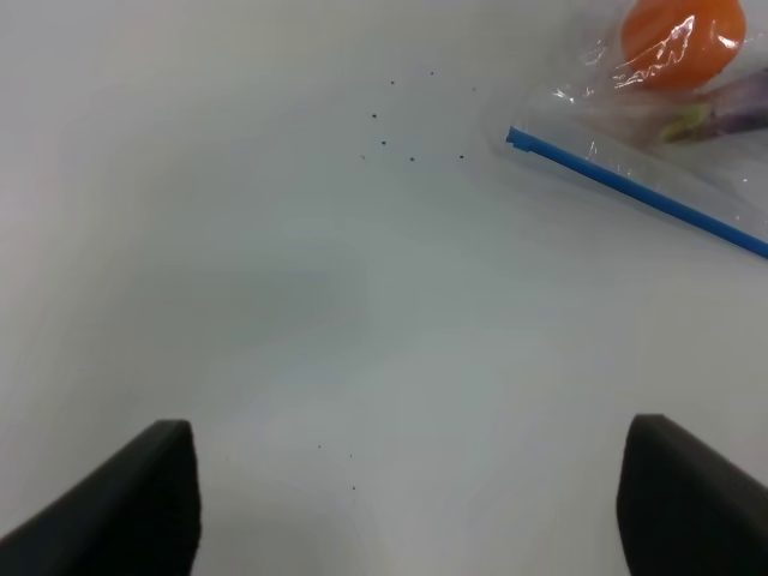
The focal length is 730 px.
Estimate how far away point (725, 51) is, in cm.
36.7
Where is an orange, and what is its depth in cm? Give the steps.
Location: (678, 41)
Endpoints: (622, 46), (741, 46)
Span in the image = 741 - 622 = 119 px
Real span ≈ 6.0 cm
Distance = focal length × real span / span in the image = 730 × 6.0 / 119 = 36.8 cm
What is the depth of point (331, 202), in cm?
38.2
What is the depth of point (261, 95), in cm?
40.5
